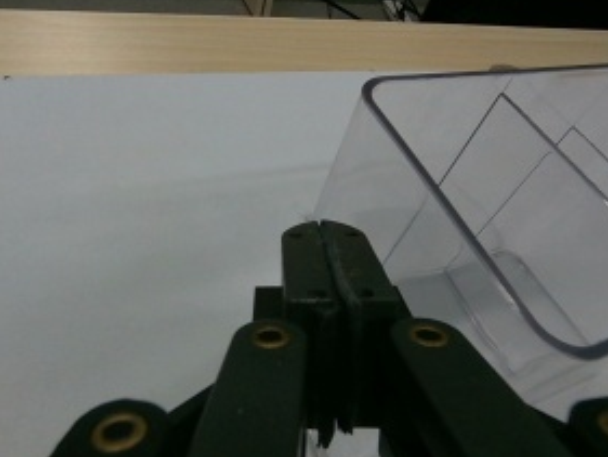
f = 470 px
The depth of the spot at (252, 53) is 31.4 centimeters.
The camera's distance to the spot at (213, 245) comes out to 18.6 centimeters.
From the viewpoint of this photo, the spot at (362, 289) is 7.9 centimeters away.
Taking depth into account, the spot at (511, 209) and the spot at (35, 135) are 21.1 centimeters apart.
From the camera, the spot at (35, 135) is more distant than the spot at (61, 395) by 6.0 centimeters.
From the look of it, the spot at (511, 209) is 21.2 centimeters from the camera.
